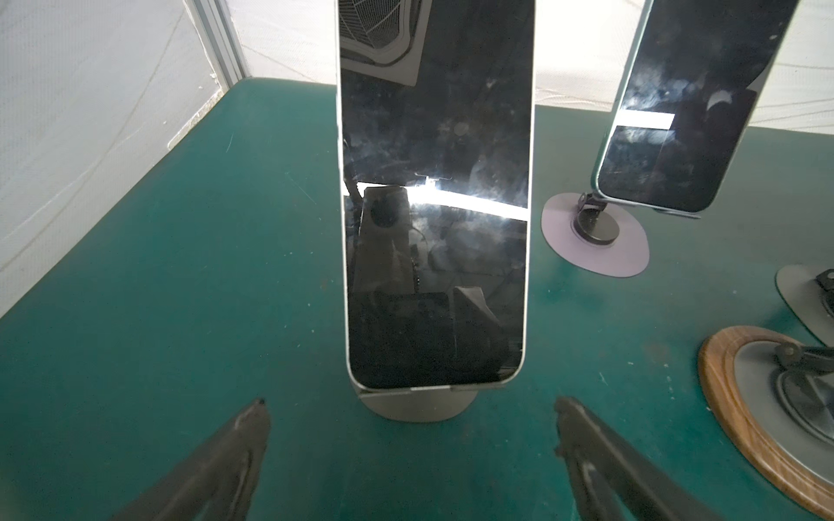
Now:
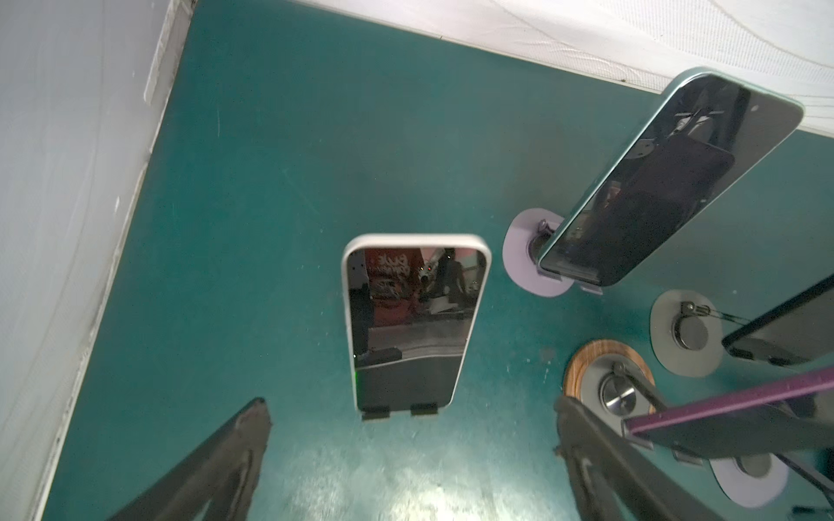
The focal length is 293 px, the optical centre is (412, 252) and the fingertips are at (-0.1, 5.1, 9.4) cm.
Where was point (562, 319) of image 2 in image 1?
[658, 304]
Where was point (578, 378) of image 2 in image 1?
[729, 382]
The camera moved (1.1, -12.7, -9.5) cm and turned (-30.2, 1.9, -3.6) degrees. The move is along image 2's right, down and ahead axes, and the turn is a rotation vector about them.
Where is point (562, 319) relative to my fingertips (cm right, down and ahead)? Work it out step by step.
Same point in image 1: (658, 304)
Lens distortion: small
Without the rotation = (658, 304) rotated by (30.2, -1.9, 3.6) degrees = (651, 161)
Shift in y = 161 - 319 = -158 px
Pixels from centre = 161 - 252 = -91 px
Depth = (focal length · move down - pixels from centre · move ahead) / shift = (293 · (-12.7) - (-91) · (-9.5)) / (-158) = (-3721.1 - 864.5) / (-158) = -4585.6 / (-158) = 29.0 cm
Right of the camera ≈ 14.9 cm
Down from the camera ≈ 6.2 cm
Offset = (right, down, depth) - fingertips = (14.9, 6.2, 29.0) - (-0.1, 5.1, 9.4) = (15.0, 1.1, 19.6) cm
If I closed now, would that point be between the fingertips? no
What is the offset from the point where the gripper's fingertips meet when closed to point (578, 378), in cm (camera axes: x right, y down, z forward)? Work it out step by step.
Same point in image 1: (729, 382)
Lens distortion: small
Without the rotation = (729, 382) rotated by (30.2, -1.9, 3.6) degrees = (678, 235)
Shift in y = 235 - 378 = -143 px
Pixels from centre = 235 - 252 = -17 px
Depth = (focal length · move down - pixels from centre · move ahead) / shift = (293 · (-12.7) - (-17) · (-9.5)) / (-143) = (-3721.1 - 161.5) / (-143) = -3882.6 / (-143) = 27.2 cm
Right of the camera ≈ 15.5 cm
Down from the camera ≈ 10.9 cm
Offset = (right, down, depth) - fingertips = (15.5, 10.9, 27.2) - (-0.1, 5.1, 9.4) = (15.6, 5.8, 17.8) cm
If I closed now, would that point be between the fingertips? no
